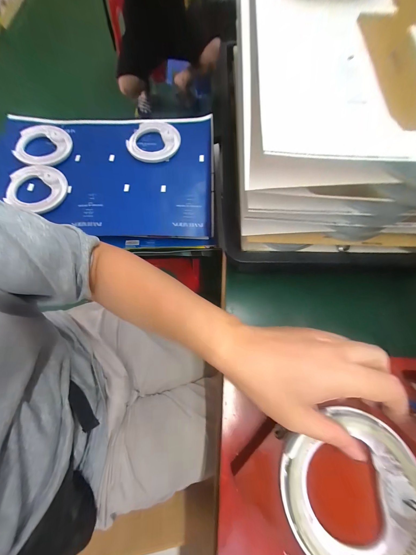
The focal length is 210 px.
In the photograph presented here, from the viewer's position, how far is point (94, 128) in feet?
1.908

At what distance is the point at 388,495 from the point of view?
0.623 ft

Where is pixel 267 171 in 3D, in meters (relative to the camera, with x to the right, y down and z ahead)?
(0.050, -0.088, 0.181)

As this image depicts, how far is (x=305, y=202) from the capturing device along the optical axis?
0.210 m

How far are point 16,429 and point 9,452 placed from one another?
23 millimetres

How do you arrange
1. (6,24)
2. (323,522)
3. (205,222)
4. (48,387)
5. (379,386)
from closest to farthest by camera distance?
1. (379,386)
2. (323,522)
3. (48,387)
4. (205,222)
5. (6,24)

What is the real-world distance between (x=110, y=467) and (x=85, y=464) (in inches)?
1.63

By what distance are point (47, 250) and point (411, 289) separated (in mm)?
513

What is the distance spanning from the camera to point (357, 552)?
178mm

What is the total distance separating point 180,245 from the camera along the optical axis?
0.517 metres

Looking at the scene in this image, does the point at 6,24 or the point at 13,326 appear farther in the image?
the point at 6,24

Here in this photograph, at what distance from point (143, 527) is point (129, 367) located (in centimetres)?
50.5

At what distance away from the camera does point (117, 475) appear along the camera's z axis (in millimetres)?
344

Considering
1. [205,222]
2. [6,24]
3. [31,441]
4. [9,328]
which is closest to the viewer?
[9,328]

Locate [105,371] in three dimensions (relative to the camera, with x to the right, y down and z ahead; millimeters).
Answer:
(-185, 172, 374)

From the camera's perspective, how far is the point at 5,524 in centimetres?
20.9

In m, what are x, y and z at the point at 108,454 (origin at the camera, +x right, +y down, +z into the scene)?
(-0.169, 0.304, 0.347)

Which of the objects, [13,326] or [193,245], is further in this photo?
[193,245]

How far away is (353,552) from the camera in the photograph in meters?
0.178

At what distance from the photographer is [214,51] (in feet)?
3.710

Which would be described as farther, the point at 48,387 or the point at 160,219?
the point at 160,219

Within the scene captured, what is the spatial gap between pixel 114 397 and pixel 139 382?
7.4 centimetres

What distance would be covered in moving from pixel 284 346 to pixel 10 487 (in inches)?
13.40
